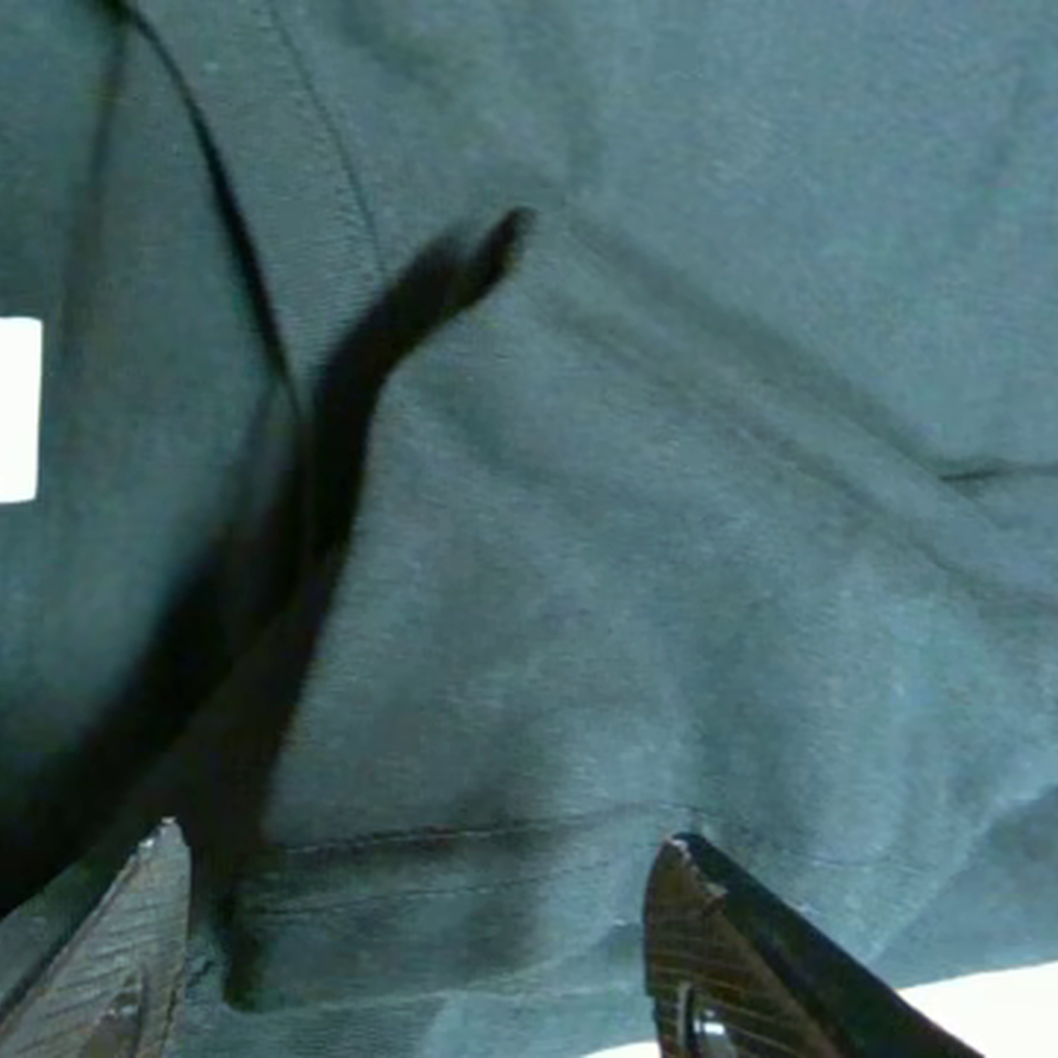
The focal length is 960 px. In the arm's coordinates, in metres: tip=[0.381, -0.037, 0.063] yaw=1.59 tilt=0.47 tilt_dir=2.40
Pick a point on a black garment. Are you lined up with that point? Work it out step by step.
Black garment: pixel (794, 321)
Going straight down, the gripper lands at: (316, 731)
Error right in the picture ≈ 0.102 m
Error up in the picture ≈ 0.064 m
Picture right, in the arm's axes = (cos(yaw), sin(yaw)) = (cos(1.59), sin(1.59)) = (-0.019, 1.000)
Picture up, in the arm's axes = (-sin(yaw), cos(yaw)) = (-1.000, -0.019)
Move = error right * picture right + error up * picture up = 0.102 * (-0.019, 1.000) + 0.064 * (-1.000, -0.019) = (-0.066, 0.101) m
Goal = tip + move = (0.381, -0.037) + (-0.066, 0.101) = (0.315, 0.064) m
Length of the move = sqrt((-0.066)^2 + 0.101^2) = 0.121 m
Lined up (within 0.02 m)? 0.121 >= 0.02, so no
